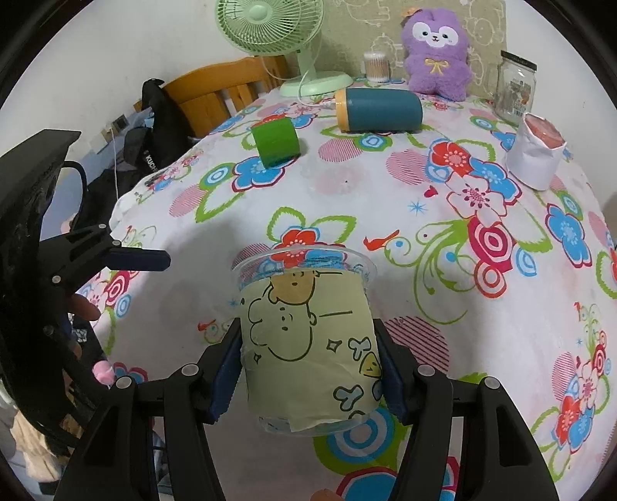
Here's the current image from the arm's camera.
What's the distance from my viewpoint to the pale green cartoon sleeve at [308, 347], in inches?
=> 3.1
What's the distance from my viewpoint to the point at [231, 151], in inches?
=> 12.2
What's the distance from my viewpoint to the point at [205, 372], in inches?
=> 2.9
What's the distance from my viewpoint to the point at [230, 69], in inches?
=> 20.5
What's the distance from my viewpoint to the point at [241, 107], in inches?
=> 25.3
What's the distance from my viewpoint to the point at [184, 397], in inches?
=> 2.4
